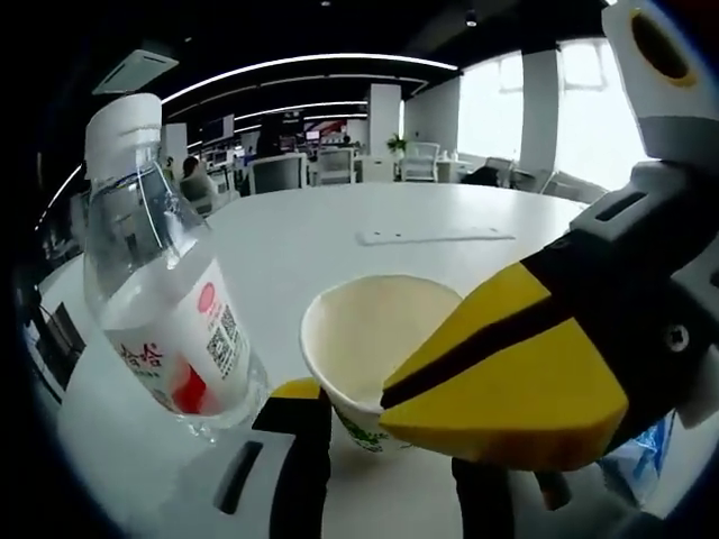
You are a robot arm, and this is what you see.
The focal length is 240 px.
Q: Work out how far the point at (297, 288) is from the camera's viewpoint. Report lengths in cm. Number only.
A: 25.6
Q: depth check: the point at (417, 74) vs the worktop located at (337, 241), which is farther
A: point at (417, 74)
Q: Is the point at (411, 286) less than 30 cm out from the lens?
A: Yes.
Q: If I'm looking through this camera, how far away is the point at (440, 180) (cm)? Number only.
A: 307.8
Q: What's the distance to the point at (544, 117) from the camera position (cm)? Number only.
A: 184.2
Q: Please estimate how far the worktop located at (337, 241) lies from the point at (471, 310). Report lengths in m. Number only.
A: 0.333
